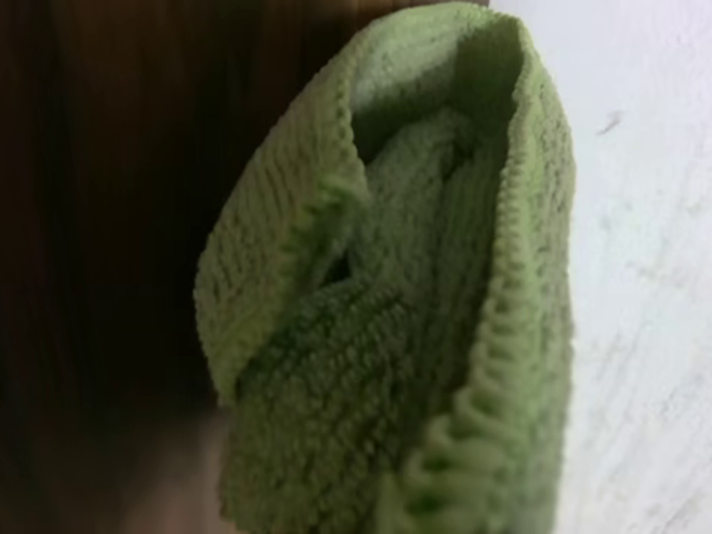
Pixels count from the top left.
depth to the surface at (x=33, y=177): 0.079 m
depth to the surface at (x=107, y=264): 0.094 m
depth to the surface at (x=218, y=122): 0.099 m
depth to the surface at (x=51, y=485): 0.106 m
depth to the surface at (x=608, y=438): 0.232 m
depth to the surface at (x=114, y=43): 0.080 m
